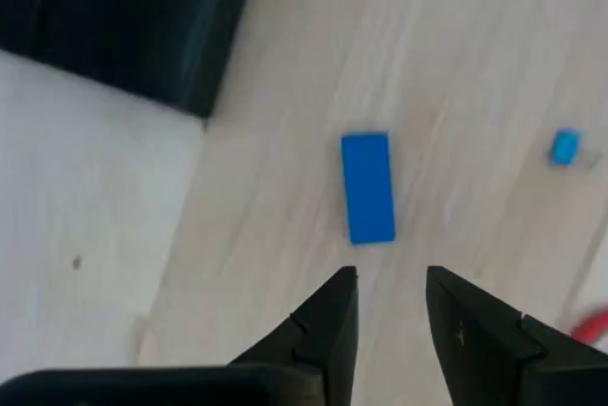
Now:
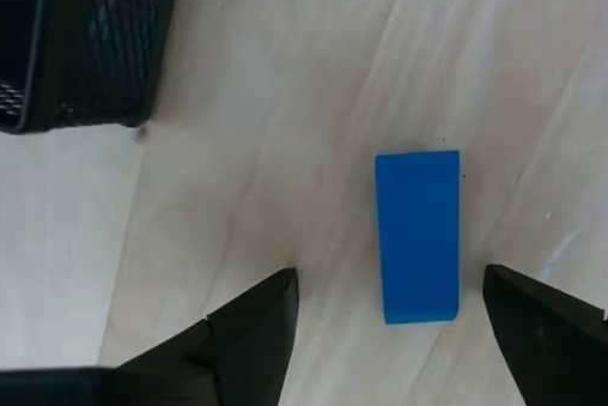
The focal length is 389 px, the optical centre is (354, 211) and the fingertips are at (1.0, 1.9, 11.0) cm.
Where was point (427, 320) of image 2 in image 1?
[377, 240]
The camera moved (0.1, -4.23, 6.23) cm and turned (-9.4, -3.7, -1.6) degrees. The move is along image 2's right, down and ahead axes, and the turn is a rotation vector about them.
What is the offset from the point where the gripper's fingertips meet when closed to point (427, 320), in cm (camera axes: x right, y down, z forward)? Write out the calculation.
In image 1: (377, 240)
Lens distortion: small
Without the rotation = (377, 240) rotated by (9.4, 3.7, 1.6) degrees = (403, 177)
Disparity in y = 177 − 320 = -143 px
Pixels from centre = 177 − 211 = -34 px
Depth = (focal length × move down − pixels from centre × move ahead) ÷ disparity = (389 × (-4.23) − (-34) × 6.23) ÷ (-143) = (-1645.47 − (-211.82)) ÷ (-143) = -1433.65 ÷ (-143) = 10.0 cm
Right of the camera = (x − centre x) × depth ÷ focal length = (427 − 354) × 10.0 ÷ 389 = 1.9 cm
Down from the camera = (y − centre y) × depth ÷ focal length = (320 − 211) × 10.0 ÷ 389 = 2.8 cm
From the fingertips = (right, down, depth) − fingertips = (1.9, 2.8, 10.0) − (1.0, 1.9, 11.0) = (0.9, 0.9, -1.0) cm
Between the fingers? yes
